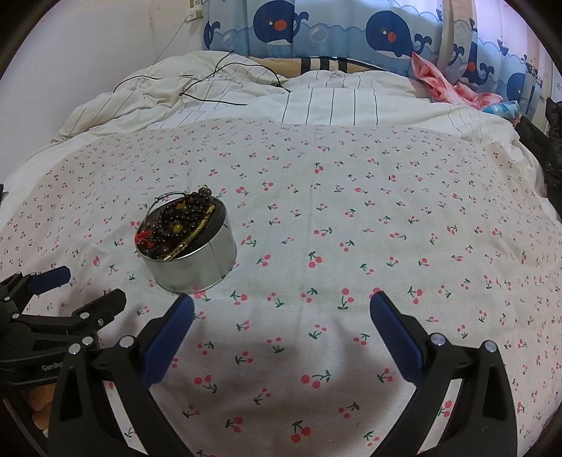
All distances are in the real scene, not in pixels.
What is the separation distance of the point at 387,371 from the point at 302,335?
70 millimetres

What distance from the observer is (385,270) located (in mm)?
178

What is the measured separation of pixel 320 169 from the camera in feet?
0.932

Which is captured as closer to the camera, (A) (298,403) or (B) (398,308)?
(A) (298,403)

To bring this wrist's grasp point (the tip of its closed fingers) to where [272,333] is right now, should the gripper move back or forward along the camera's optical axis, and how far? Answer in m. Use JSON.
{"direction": "forward", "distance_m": 0.022}

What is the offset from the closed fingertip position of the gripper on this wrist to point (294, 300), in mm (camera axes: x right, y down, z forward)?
(9, 16, 42)

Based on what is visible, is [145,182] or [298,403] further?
[145,182]

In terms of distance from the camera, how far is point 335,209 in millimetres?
238

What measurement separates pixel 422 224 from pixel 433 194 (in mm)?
73

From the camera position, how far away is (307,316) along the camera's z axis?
159 millimetres

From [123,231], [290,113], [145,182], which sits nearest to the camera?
[123,231]

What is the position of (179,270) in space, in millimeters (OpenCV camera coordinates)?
(-85, 29, 163)

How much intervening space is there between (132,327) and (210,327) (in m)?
0.077

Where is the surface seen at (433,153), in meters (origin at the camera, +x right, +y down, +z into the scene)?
(0.276, -0.150, 0.302)

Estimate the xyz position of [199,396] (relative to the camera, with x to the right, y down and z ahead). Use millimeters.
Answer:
(-60, 116, 116)

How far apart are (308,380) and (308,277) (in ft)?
0.286

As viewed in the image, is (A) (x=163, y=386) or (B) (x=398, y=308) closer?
(A) (x=163, y=386)

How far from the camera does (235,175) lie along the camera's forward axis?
0.294 meters

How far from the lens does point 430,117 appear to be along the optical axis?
1.313 ft

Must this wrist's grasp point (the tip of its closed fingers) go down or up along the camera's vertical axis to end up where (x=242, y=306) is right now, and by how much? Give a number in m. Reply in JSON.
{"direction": "down", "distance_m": 0.022}

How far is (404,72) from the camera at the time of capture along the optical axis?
0.616 m

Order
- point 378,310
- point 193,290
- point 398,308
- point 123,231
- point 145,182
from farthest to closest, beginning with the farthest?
1. point 145,182
2. point 123,231
3. point 193,290
4. point 398,308
5. point 378,310

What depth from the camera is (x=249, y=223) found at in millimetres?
237

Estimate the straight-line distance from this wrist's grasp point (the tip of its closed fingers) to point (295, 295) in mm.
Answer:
47

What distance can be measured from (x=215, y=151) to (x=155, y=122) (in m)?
0.403

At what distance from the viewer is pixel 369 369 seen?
4.71 inches

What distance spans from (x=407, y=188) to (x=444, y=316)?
180mm
